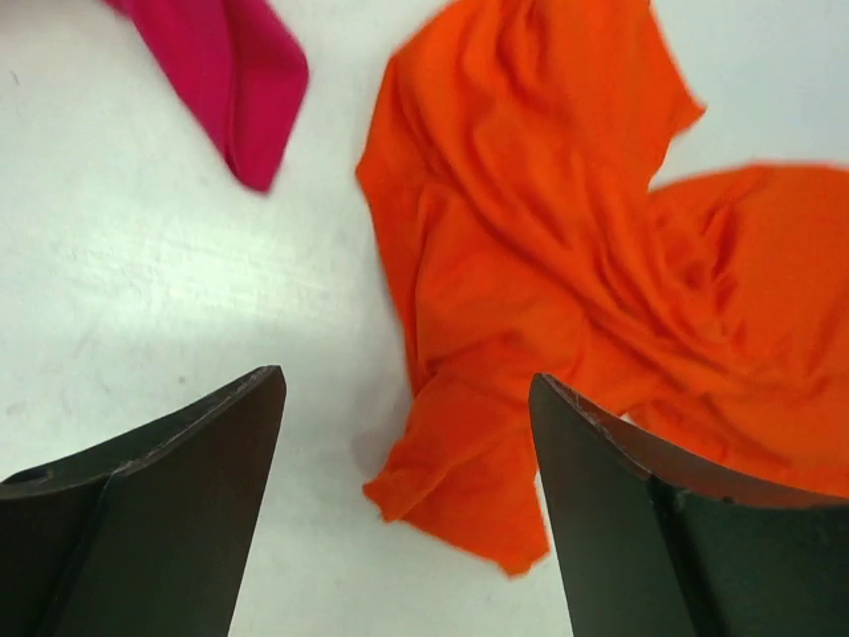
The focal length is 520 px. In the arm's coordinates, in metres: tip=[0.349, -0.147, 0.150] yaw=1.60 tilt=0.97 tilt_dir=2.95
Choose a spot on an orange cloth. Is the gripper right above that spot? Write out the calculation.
Orange cloth: at (687, 304)
Where the gripper would land: (341, 367)
Offset right in the image: about 0.202 m
Offset up in the image: about 0.037 m
Image right, in the arm's axes = (cos(yaw), sin(yaw)) = (cos(1.60), sin(1.60)) = (-0.029, 1.000)
Image up, in the arm's axes = (-sin(yaw), cos(yaw)) = (-1.000, -0.029)
Move = offset right * image right + offset up * image up = 0.202 * (-0.029, 1.000) + 0.037 * (-1.000, -0.029) = (-0.043, 0.201) m
New position = tip + move = (0.349, -0.147) + (-0.043, 0.201) = (0.306, 0.054) m
Length of the move = sqrt((-0.043)^2 + 0.201^2) = 0.206 m
Lined up (within 0.02 m)? 0.206 >= 0.02, so no
